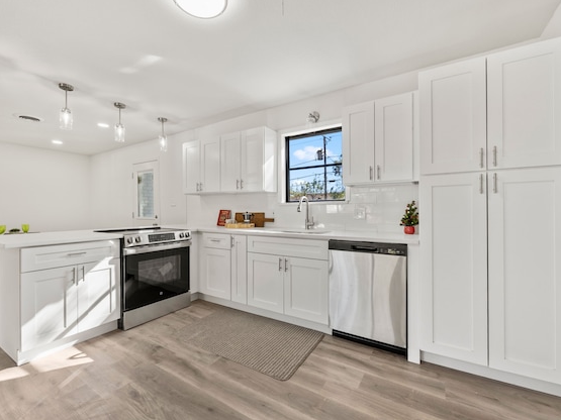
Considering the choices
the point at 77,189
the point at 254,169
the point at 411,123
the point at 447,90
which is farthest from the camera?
the point at 77,189

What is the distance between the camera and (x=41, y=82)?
2.72 meters

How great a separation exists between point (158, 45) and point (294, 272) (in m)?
2.36

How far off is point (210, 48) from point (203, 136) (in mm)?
2044

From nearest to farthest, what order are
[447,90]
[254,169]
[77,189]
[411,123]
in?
[447,90]
[411,123]
[254,169]
[77,189]

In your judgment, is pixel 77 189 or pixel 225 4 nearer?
pixel 225 4

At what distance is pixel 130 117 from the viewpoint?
388 centimetres

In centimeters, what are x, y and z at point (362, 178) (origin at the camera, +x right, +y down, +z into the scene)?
(80, -31, 267)

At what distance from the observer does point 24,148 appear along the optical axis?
17.9 ft

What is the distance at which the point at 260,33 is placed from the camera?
2.06m

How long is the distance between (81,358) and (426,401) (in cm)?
255

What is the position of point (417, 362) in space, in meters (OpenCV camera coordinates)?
(1.05, 1.18, 2.10)

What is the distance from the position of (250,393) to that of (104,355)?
4.32ft

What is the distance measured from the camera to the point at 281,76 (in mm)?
2743

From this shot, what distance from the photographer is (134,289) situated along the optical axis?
273 centimetres

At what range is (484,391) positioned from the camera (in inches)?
70.9

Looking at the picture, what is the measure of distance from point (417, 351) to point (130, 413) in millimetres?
2024

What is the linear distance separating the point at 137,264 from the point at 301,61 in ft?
8.49

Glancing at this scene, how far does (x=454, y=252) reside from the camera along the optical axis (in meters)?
1.98

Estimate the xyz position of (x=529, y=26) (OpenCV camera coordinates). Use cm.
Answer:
(187, -138, 207)

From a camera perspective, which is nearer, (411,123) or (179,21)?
(179,21)

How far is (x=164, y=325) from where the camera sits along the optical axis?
9.03 feet

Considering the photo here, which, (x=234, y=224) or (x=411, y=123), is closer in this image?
(x=411, y=123)
